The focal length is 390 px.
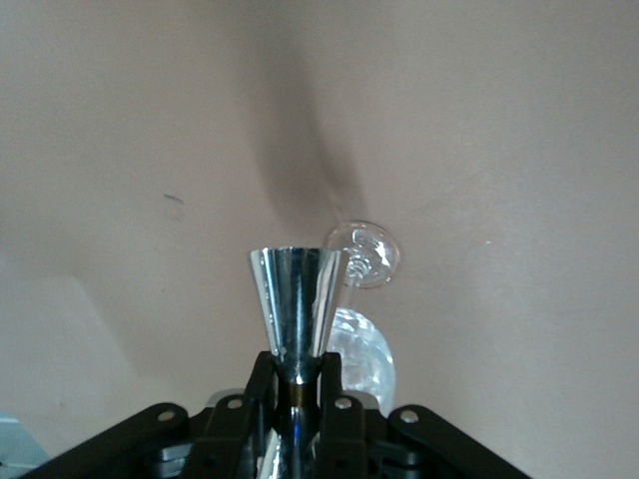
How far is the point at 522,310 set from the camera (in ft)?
1.119

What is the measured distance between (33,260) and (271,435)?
44.6 centimetres

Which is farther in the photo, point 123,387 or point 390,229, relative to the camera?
point 123,387

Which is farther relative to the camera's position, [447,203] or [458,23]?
[447,203]

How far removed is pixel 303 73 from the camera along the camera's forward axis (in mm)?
283

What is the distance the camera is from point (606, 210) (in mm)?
284

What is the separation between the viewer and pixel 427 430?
0.340 feet

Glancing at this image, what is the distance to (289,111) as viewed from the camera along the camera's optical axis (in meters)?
0.299

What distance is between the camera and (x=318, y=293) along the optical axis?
0.466 ft

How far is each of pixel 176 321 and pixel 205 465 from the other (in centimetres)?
39.2

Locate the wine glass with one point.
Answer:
(363, 254)

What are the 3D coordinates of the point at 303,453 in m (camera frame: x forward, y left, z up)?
(0.138, 0.007, -0.075)

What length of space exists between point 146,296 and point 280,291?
13.82 inches

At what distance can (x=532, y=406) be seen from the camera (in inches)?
15.50

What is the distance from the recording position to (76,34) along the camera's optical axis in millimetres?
305

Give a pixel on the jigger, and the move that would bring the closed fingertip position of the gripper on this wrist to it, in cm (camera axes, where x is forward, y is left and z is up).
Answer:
[296,295], offset (-2.4, -0.1, 4.3)

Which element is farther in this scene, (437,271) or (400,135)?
(437,271)

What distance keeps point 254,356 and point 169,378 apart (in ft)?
0.470

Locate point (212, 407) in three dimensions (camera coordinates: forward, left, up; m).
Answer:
(0.123, 0.035, -0.052)
